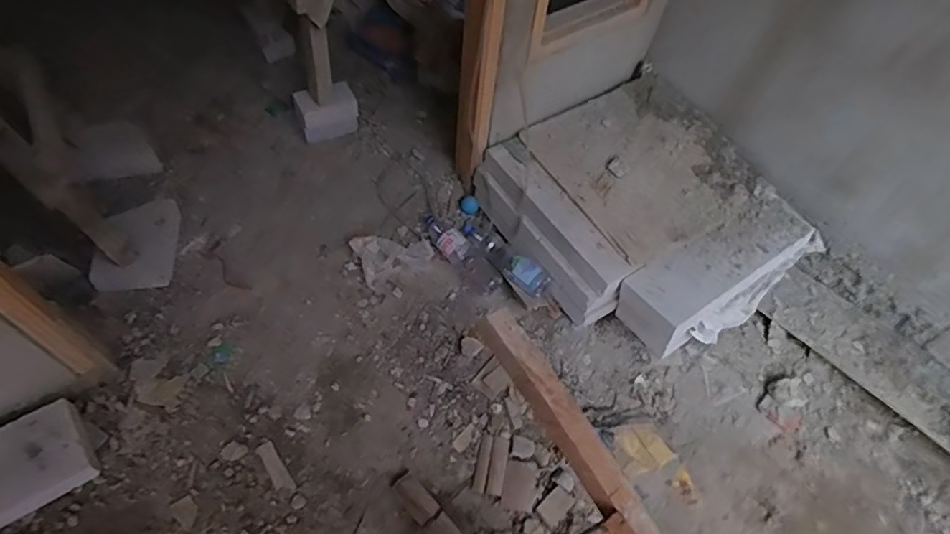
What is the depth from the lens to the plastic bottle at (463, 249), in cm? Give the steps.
Edges: (428, 215), (496, 289)
Real span across the view ≈ 32.5 cm
Apparent span = √((496 − 428)² + (289 − 215)²) = 100 px
Focal length ≈ 550 px
Distance from the camera = focal length × real span ÷ apparent span = 550 × 32.5 ÷ 100 = 178.8 cm
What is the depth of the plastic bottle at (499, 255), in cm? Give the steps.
Edges: (461, 228), (546, 289)
Real span across the view ≈ 33.1 cm
Apparent span = √((546 − 461)² + (289 − 228)²) = 105 px
Distance from the camera = focal length × real span ÷ apparent span = 550 × 33.1 ÷ 105 = 173.4 cm
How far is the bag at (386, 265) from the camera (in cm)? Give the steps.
Edges: (352, 253), (434, 253)
Real span across the view ≈ 26.0 cm
Apparent span = 434 − 352 = 82 px
Distance from the camera = focal length × real span ÷ apparent span = 550 × 26.0 ÷ 82 = 174.4 cm
